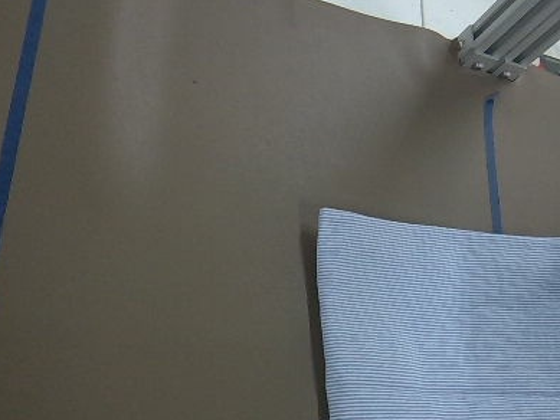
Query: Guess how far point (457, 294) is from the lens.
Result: 53.5 cm
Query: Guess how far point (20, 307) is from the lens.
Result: 41.3 cm
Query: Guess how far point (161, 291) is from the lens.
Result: 45.0 cm
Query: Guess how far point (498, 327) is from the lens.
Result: 53.8 cm
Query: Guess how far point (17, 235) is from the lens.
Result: 43.0 cm
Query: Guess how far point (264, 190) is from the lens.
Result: 51.1 cm
